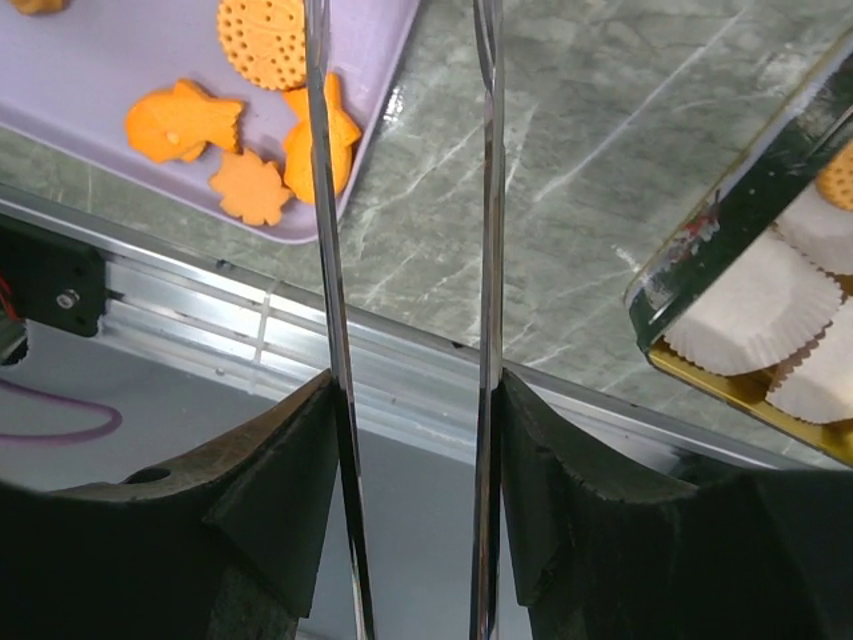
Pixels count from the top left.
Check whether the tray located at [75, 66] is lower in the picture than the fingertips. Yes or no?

no

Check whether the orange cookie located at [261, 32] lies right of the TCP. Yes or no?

no

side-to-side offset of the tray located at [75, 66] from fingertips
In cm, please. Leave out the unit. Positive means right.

-17.8

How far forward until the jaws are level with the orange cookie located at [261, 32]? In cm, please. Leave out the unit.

16.6

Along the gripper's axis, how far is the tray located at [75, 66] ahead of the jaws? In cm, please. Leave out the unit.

18.1

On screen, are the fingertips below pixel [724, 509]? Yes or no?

no

